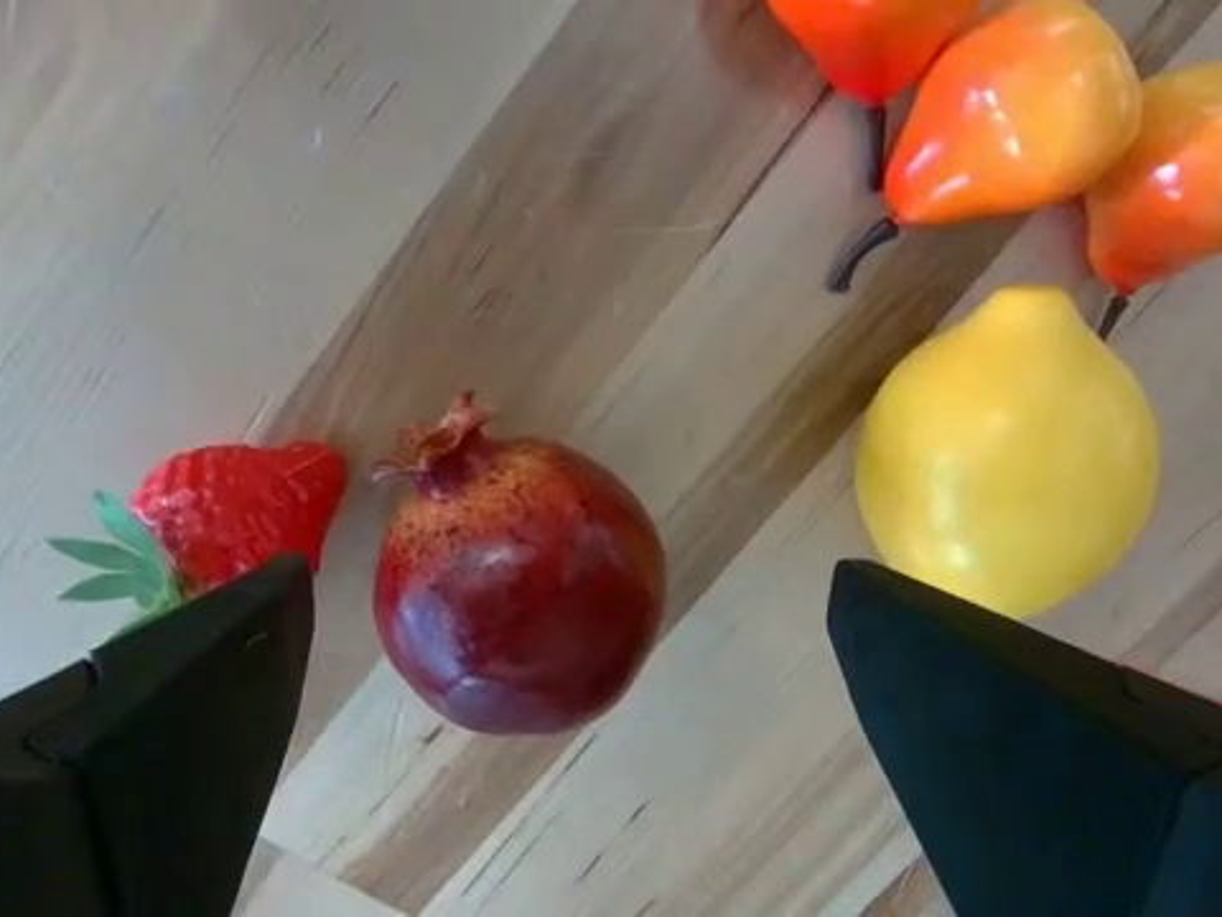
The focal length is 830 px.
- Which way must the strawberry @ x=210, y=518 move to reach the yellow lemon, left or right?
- right
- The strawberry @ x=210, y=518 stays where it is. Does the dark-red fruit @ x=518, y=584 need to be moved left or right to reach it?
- left
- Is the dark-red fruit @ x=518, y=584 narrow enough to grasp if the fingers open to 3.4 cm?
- nope
